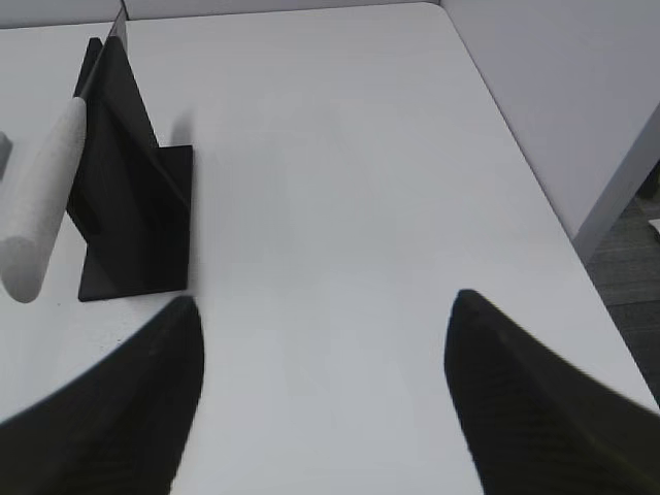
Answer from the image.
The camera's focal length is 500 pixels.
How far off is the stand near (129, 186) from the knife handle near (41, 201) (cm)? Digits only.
12.8

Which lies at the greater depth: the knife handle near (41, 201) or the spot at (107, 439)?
knife handle near (41, 201)

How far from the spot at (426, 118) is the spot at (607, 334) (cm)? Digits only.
25.5

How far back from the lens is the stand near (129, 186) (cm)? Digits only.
36.9

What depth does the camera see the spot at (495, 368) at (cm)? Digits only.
9.3

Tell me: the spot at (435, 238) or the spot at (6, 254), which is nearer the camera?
spot at (6, 254)

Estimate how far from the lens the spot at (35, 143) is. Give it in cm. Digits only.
48.3

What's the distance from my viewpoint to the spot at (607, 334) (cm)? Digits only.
36.4

